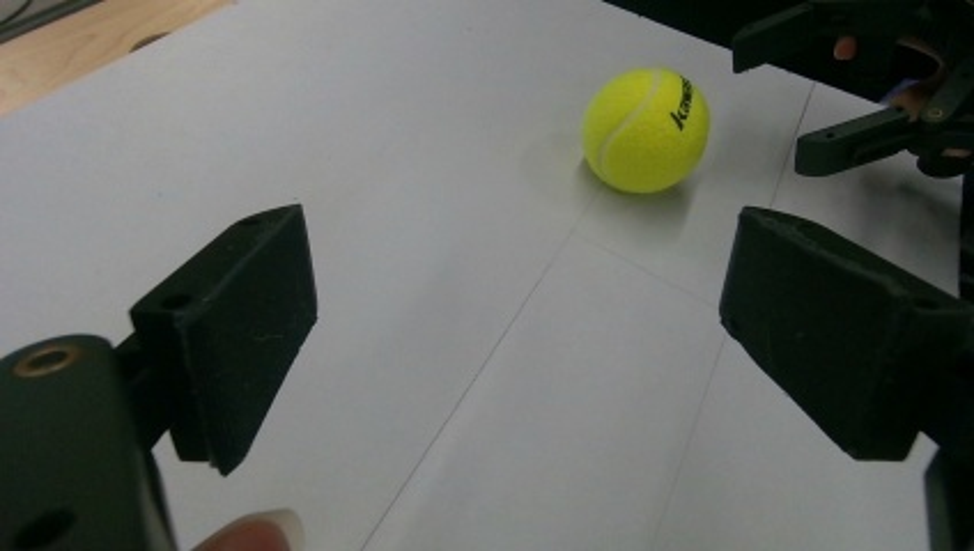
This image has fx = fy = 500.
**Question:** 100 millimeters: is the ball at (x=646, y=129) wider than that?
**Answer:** Nope.

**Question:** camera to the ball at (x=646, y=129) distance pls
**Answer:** The ball at (x=646, y=129) sits about 0.245 meters away.

